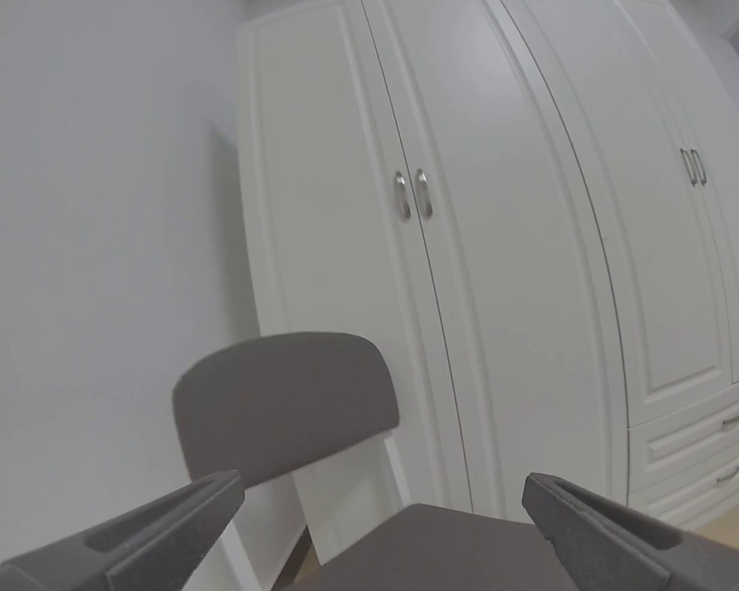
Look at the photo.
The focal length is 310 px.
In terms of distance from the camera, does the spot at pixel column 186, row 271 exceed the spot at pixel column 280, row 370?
Yes
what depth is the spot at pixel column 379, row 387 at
It's about 55 centimetres away.
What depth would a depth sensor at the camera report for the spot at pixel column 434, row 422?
60 centimetres or so.
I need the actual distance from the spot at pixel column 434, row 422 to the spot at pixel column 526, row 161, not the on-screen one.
That's roughly 61 centimetres.
